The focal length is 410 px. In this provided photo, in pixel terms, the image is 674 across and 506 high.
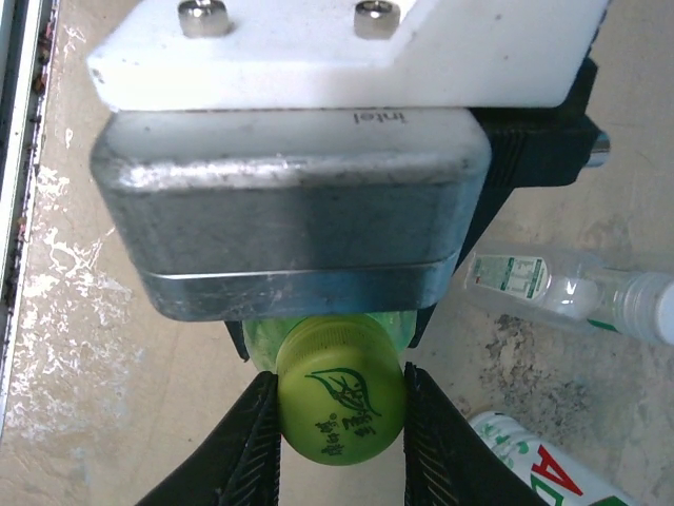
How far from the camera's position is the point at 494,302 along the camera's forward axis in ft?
1.10

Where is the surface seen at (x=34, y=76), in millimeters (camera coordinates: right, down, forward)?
(-190, -109, 256)

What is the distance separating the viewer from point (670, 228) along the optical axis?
46.0 cm

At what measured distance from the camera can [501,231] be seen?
0.38m

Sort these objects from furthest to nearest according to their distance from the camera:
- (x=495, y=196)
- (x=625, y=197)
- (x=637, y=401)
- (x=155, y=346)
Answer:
(x=637, y=401), (x=625, y=197), (x=155, y=346), (x=495, y=196)

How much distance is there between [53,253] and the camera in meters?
0.26

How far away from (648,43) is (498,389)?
39.1cm

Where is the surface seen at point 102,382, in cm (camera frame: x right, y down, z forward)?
(-15.9, 8.9, 27.7)

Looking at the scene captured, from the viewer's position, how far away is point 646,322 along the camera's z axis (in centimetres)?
22.8

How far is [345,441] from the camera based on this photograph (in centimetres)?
8.8

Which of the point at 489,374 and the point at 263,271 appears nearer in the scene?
the point at 263,271

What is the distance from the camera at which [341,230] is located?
44 mm

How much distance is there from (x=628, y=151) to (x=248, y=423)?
50.1cm

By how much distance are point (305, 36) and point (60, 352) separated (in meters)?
0.30

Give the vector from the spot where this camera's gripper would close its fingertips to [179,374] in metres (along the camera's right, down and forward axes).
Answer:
(-0.114, 0.056, 0.198)

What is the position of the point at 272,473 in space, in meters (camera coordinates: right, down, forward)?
(-0.013, 0.045, 0.083)

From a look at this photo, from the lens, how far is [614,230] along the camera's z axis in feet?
1.41

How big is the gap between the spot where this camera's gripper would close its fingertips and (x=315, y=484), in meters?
0.29

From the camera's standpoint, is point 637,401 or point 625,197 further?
point 637,401

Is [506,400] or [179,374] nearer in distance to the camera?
[179,374]

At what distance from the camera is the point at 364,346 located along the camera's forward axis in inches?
3.42

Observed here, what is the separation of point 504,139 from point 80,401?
0.32 m

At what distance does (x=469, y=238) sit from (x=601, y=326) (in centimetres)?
19.6

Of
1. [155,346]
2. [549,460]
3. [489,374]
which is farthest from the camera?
[489,374]

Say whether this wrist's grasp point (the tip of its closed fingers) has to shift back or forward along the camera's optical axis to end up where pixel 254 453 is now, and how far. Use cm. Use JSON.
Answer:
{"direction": "back", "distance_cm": 3.1}

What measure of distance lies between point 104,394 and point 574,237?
433 mm

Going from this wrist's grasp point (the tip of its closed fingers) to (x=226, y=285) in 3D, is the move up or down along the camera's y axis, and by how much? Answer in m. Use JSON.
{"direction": "up", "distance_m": 0.029}
